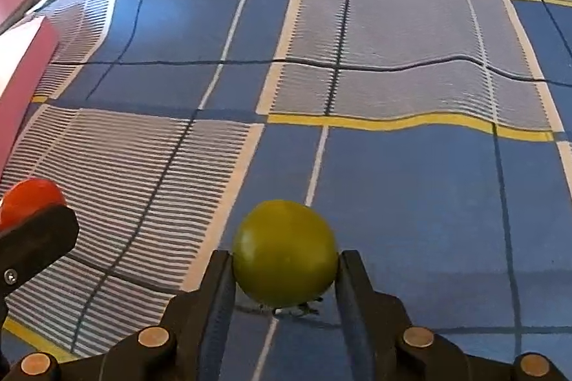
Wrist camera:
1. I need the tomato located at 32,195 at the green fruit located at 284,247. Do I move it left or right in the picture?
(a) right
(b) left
a
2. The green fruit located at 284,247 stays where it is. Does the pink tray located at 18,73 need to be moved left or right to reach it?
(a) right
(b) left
a
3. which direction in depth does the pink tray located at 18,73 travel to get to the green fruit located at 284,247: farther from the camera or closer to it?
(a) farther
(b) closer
b
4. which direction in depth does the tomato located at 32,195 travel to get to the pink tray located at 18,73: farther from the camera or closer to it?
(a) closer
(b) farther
b
